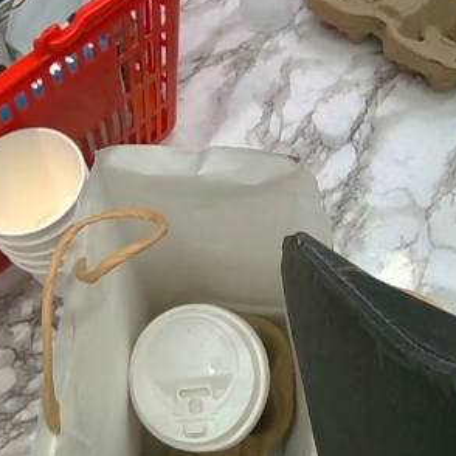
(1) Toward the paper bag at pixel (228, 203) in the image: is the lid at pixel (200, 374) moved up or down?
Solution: up
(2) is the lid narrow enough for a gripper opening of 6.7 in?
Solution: Yes
